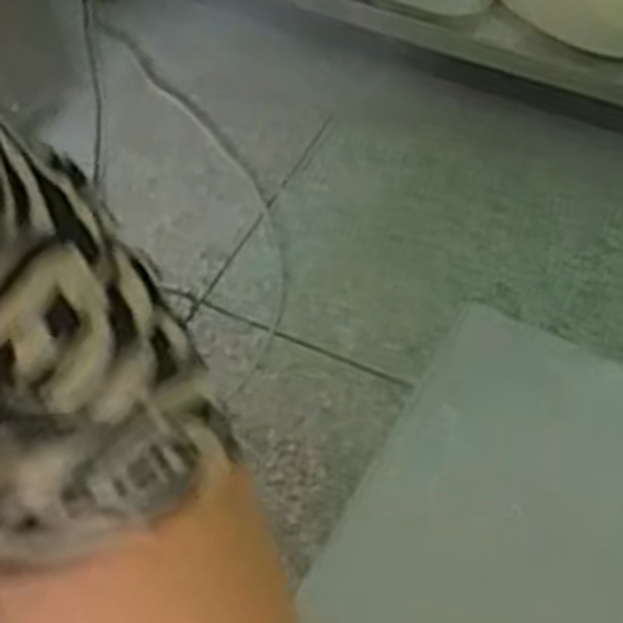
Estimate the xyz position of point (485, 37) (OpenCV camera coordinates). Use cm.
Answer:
(24.3, -38.4, 156.5)

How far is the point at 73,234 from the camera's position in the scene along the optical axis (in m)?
0.31

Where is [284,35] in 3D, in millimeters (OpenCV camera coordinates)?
(-43, -429, 1758)

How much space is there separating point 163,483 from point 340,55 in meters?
1.46

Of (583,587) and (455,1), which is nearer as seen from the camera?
(583,587)

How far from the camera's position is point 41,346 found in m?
0.30

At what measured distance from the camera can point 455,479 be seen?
0.55 meters

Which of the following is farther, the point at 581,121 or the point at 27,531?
the point at 581,121

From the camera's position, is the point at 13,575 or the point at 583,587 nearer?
the point at 13,575

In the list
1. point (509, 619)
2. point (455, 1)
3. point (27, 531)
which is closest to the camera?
point (27, 531)

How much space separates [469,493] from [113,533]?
265 millimetres

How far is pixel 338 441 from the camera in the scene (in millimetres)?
1400

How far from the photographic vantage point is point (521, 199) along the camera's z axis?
164.5 cm

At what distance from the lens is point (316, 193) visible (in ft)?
5.45

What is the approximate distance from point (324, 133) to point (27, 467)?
4.642 ft

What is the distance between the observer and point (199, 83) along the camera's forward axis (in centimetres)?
178.8

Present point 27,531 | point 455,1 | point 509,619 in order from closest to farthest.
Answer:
1. point 27,531
2. point 509,619
3. point 455,1

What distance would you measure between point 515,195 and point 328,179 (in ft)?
0.90

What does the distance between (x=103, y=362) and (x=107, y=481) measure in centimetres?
3.2

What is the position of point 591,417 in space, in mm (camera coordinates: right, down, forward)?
(138, 52, 562)

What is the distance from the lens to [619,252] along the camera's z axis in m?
1.54

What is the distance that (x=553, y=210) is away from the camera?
1.60m
